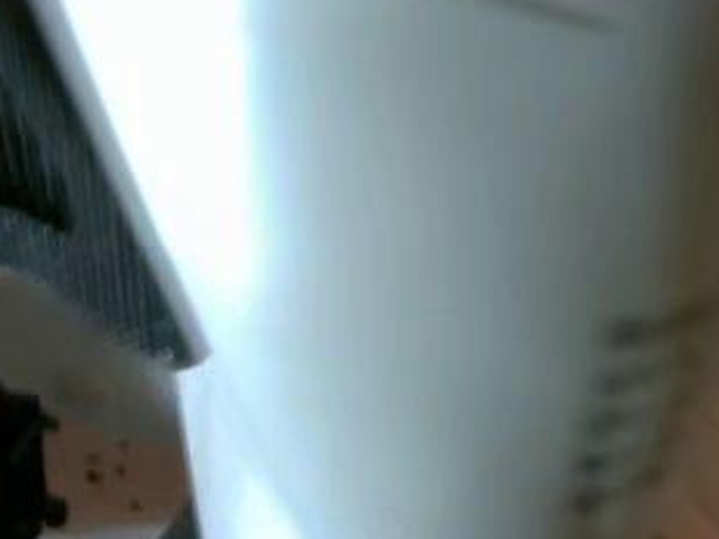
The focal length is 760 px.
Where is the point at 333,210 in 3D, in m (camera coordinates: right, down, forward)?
(-0.002, -0.004, 0.049)

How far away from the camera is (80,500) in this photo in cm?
33.3

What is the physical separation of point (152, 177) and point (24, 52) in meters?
0.011

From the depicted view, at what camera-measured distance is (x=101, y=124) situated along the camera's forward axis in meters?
0.045

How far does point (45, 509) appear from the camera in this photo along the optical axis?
32.0 centimetres

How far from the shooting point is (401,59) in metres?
0.045

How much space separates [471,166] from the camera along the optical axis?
4.8 cm

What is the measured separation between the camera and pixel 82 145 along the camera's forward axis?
0.046 m

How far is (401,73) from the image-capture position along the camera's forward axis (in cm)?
4.6

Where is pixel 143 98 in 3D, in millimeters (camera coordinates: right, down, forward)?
(-13, -10, 44)

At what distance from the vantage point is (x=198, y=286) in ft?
0.166

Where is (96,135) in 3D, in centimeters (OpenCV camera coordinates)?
(-1.6, -0.8, 4.6)

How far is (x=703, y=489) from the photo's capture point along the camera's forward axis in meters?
0.295
